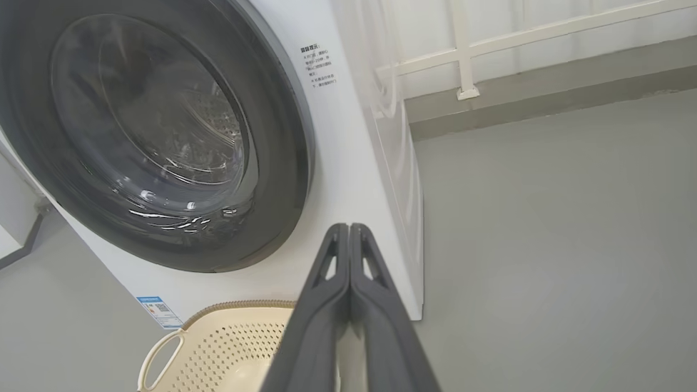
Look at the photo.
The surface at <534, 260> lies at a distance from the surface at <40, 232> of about 201 centimeters.
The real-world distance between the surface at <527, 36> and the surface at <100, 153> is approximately 111 centimeters.
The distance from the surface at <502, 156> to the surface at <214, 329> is 78 centimeters.
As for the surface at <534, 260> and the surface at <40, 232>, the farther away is the surface at <40, 232>.
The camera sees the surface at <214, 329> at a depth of 60 centimeters.
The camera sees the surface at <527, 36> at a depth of 101 centimeters.
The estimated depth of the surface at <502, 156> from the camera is 92 centimeters.
